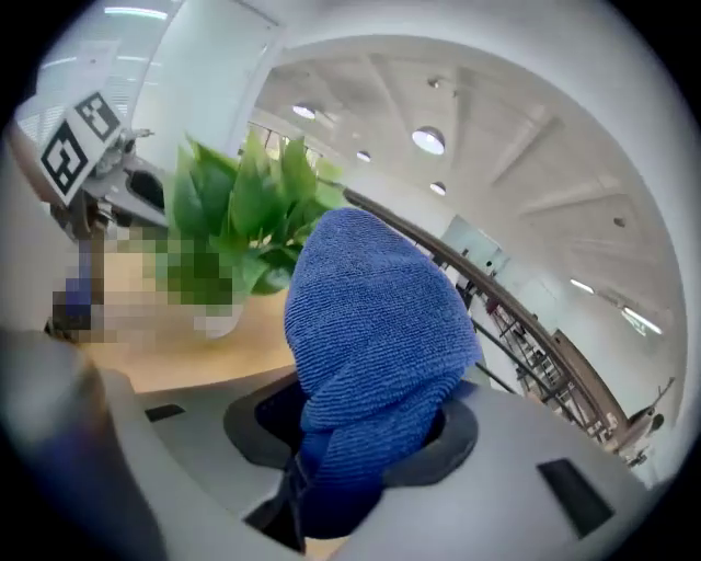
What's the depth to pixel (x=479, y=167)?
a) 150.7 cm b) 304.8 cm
b
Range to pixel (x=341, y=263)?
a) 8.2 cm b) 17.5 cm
a
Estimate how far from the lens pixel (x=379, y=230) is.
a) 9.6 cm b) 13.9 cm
a
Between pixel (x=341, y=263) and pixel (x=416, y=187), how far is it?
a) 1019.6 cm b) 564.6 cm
b
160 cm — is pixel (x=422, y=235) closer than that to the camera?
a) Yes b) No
a
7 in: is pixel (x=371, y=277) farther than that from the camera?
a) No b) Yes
a
